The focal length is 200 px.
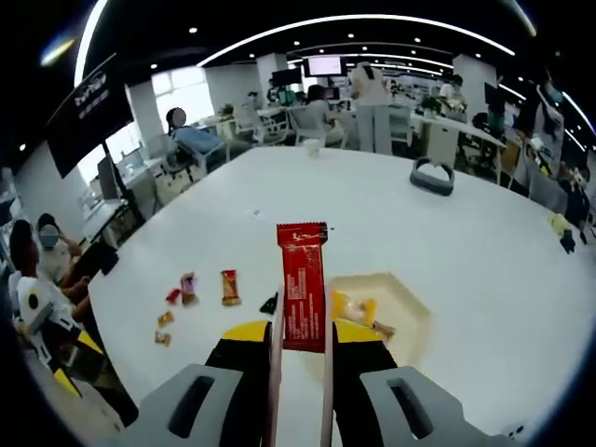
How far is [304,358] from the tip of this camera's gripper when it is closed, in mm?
192

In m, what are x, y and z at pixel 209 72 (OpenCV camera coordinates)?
(-2.468, -4.311, 3.632)

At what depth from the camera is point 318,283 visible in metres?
0.125

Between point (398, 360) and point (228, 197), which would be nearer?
point (398, 360)

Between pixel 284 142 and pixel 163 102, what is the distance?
12.008 ft

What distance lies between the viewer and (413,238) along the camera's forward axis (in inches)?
16.35

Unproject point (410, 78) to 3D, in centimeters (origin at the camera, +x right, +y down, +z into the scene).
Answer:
(304.0, -423.2, 362.0)

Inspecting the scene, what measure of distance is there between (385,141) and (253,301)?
2.281 meters

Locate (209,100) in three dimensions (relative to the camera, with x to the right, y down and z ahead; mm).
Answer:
(-2446, -3484, 3999)

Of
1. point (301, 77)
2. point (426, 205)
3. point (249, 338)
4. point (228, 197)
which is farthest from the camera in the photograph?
point (301, 77)

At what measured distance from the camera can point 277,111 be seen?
3198mm

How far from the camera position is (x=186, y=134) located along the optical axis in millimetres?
1570

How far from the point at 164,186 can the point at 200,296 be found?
3.615 meters

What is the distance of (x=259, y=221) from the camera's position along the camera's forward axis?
53.6cm

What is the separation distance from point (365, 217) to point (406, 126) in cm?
222.3

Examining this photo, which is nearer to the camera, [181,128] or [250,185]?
[250,185]

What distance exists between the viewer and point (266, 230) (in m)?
0.502

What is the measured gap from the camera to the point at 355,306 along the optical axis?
0.292m

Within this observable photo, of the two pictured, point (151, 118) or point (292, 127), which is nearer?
point (292, 127)

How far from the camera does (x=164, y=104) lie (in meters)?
3.085

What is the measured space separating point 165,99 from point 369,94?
14.715 feet

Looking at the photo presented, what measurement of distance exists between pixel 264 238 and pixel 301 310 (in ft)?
1.224

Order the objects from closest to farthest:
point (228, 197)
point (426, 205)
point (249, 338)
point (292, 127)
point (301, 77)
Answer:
point (249, 338), point (426, 205), point (228, 197), point (292, 127), point (301, 77)

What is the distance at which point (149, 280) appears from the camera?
403 mm

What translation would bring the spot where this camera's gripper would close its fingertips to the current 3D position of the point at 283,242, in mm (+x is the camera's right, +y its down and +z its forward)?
(-24, -47, 13)

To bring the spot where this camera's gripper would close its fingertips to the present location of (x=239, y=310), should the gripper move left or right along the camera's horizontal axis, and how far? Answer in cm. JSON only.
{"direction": "left", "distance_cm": 12.5}

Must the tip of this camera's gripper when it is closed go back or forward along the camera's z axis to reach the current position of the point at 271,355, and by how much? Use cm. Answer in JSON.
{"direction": "back", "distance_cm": 5.0}
